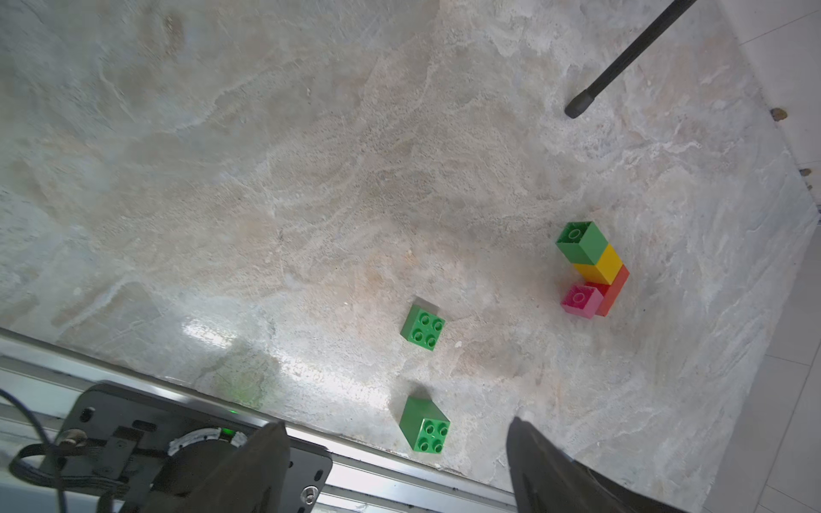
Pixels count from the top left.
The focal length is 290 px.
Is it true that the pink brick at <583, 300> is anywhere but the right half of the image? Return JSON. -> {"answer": "no"}
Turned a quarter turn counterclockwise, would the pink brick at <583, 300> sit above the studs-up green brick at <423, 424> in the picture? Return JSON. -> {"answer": "yes"}
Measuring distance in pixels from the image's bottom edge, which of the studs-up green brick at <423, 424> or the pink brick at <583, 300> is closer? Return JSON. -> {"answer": "the studs-up green brick"}
